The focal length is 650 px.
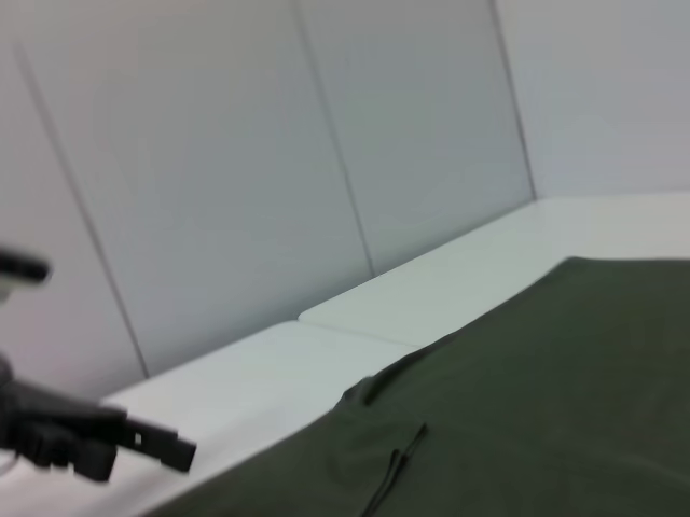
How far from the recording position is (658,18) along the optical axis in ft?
3.12

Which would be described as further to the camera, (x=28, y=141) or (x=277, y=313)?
(x=277, y=313)

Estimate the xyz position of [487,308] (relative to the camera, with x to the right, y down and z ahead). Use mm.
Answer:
(163, 58, 780)

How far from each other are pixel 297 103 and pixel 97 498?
0.62 meters

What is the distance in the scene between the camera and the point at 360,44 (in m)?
1.04

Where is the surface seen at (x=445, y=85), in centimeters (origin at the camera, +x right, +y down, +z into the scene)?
(16.2, -30.1, 112.6)

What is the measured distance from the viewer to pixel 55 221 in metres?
0.84

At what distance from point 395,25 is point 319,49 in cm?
14.8

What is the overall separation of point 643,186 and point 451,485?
0.79 metres

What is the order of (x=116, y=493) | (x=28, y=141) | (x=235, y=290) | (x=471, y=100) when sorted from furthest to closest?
(x=471, y=100) > (x=235, y=290) > (x=28, y=141) > (x=116, y=493)

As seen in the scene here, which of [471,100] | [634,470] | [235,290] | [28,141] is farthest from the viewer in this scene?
[471,100]

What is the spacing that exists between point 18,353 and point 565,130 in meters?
0.92

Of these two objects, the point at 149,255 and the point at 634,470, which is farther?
the point at 149,255

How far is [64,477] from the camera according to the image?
24.87 inches

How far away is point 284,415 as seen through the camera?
64.1cm

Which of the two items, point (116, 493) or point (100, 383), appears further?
point (100, 383)

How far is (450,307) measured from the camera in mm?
817

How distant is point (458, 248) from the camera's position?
1.09 m

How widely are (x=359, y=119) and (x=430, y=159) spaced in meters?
0.15

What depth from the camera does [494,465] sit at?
0.46 metres

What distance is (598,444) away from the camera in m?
0.46

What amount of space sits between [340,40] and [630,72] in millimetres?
450

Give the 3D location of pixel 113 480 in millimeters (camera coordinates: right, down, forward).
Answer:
(-216, 201, 599)
